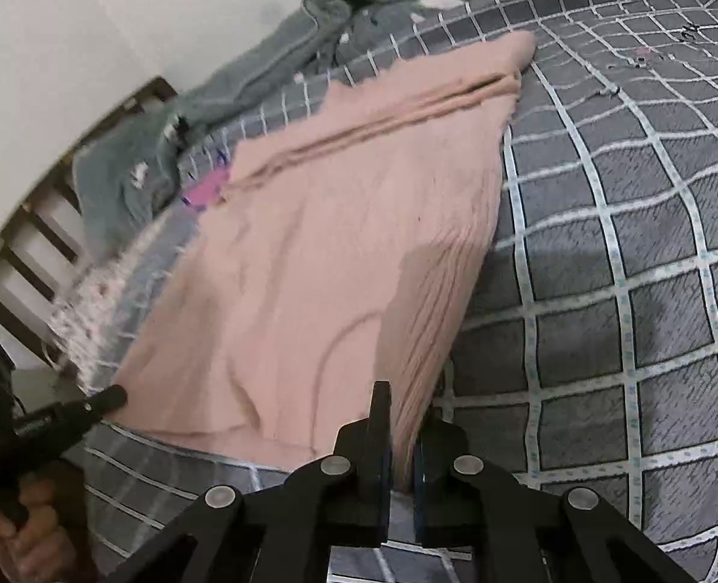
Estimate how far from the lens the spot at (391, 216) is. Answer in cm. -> Around 21.1 centimetres.
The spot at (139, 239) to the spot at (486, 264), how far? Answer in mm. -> Around 828 millimetres.
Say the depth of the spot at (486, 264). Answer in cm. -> Around 16.4 centimetres.
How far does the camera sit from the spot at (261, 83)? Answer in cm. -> Around 59.3 centimetres.
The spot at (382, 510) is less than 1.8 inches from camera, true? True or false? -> False.
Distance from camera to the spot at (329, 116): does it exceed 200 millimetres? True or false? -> True.
